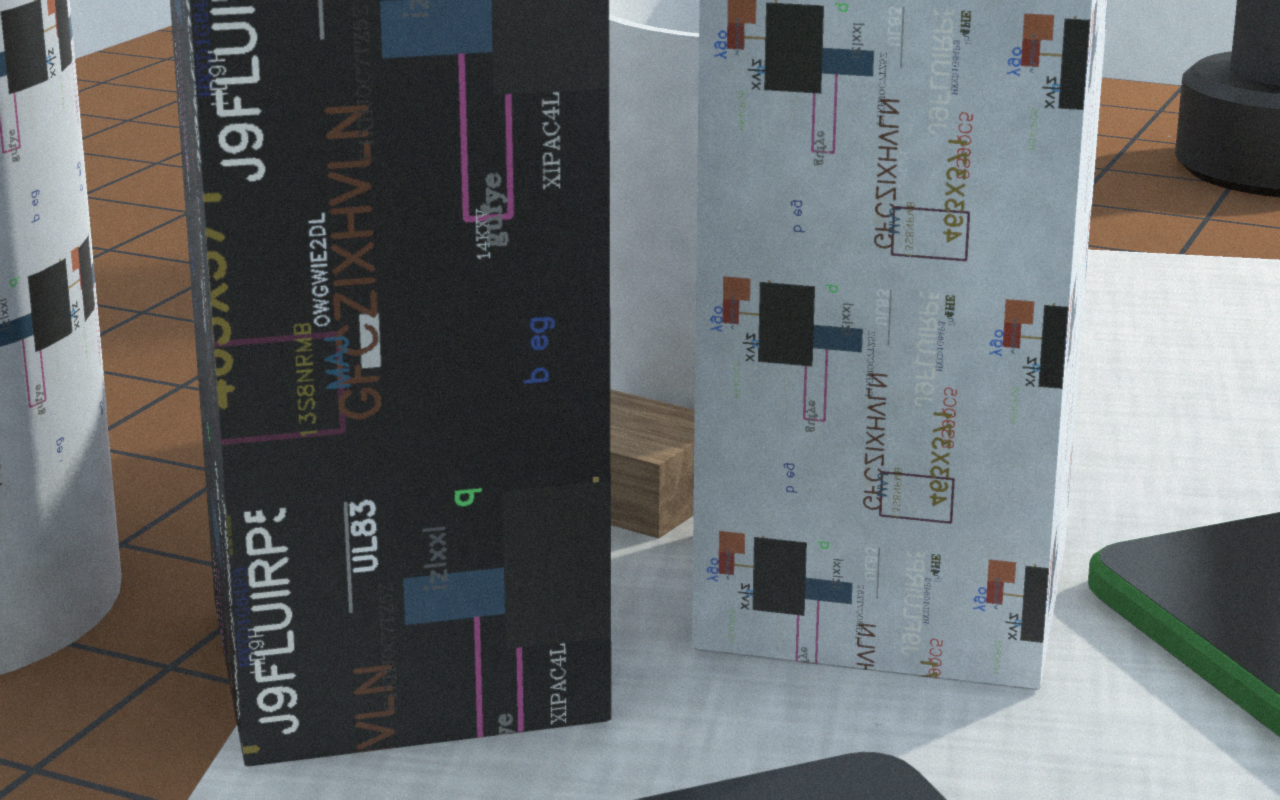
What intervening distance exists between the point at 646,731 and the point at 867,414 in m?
0.074

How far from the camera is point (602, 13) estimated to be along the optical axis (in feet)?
1.279

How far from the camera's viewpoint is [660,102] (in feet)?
1.717

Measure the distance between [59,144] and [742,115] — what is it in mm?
134

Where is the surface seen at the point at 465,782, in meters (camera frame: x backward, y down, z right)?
(-0.421, 0.070, -0.032)

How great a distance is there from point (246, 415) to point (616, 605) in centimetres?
11.5

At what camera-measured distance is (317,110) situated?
38.4cm

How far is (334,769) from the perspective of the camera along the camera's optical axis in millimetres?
426

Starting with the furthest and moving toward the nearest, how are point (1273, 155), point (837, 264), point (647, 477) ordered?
point (1273, 155) → point (647, 477) → point (837, 264)

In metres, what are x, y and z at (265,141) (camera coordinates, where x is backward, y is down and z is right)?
(-0.384, -0.043, -0.062)

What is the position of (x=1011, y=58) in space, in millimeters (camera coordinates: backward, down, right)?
(-409, -61, 66)

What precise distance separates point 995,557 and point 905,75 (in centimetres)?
9.6

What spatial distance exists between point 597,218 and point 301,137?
5.4 centimetres

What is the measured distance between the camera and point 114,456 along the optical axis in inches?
22.22

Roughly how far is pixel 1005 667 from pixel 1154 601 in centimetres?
4.0

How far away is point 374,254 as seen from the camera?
39.5 cm

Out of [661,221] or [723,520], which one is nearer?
[723,520]

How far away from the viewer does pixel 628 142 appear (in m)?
0.534

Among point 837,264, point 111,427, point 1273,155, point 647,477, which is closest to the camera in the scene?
point 837,264

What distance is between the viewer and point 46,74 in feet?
1.440

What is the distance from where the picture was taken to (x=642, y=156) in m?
0.531

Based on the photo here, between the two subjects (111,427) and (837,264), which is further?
(111,427)
